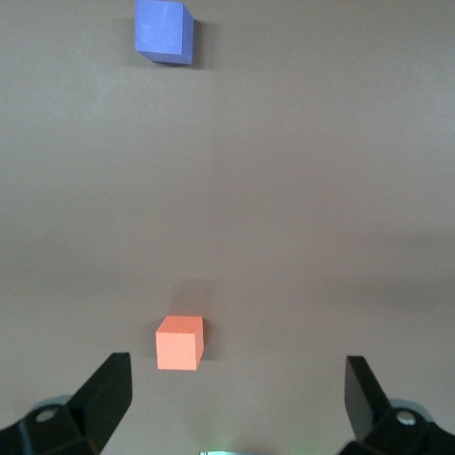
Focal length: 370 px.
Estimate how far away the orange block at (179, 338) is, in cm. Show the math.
Actual size ≈ 8.2 cm
Endpoints: (179, 316), (179, 369)
Size in the image = 369 - 316 = 53 px
Depth = focal length × actual size / size in the image = 370 × 8.2 / 53 = 57.2 cm
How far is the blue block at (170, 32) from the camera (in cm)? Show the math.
Actual size ≈ 7.3 cm
Endpoints: (136, 32), (192, 32)
Size in the image = 192 - 136 = 56 px
Depth = focal length × actual size / size in the image = 370 × 7.3 / 56 = 48.2 cm
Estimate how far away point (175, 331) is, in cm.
56.2
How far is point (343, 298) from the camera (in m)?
0.594
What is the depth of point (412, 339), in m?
0.607
